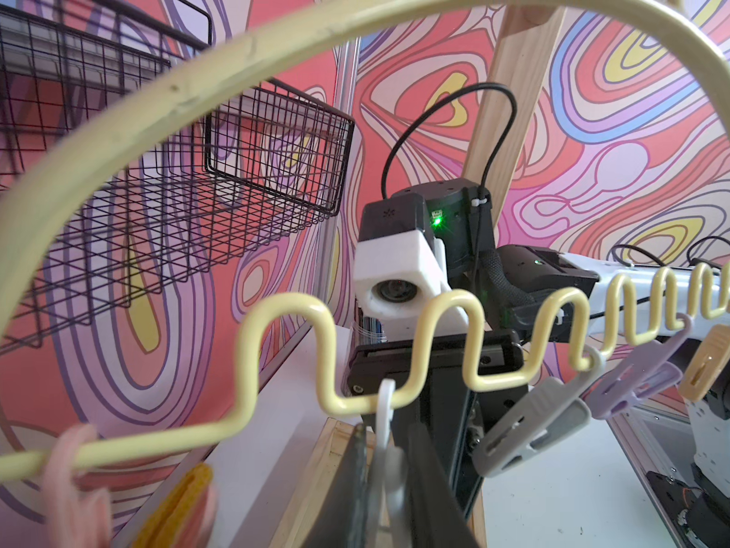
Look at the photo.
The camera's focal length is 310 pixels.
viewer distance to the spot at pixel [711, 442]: 0.354 m
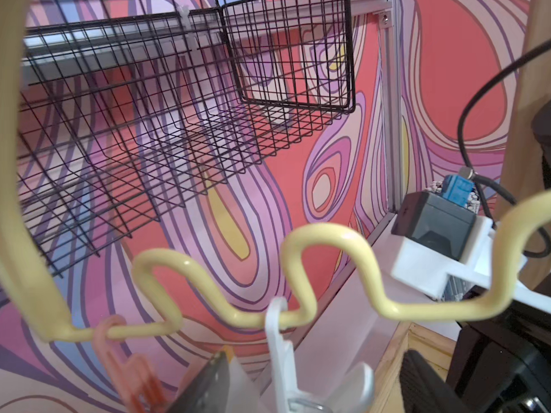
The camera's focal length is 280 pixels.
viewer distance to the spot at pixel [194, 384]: 0.081 m
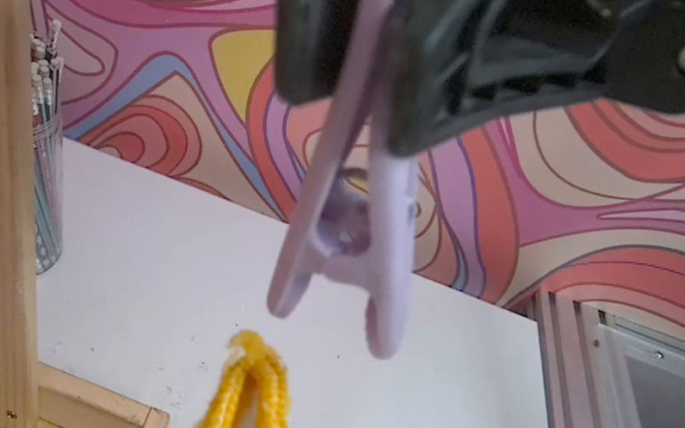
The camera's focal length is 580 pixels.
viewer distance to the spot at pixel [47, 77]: 0.403 m
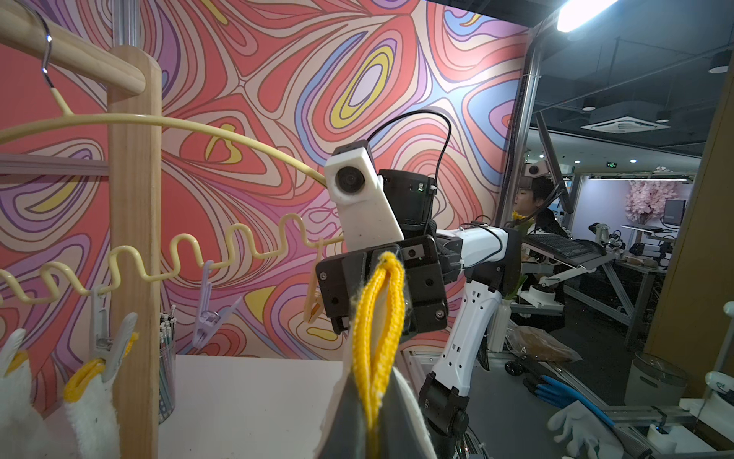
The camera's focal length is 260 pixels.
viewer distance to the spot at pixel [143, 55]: 0.265 m
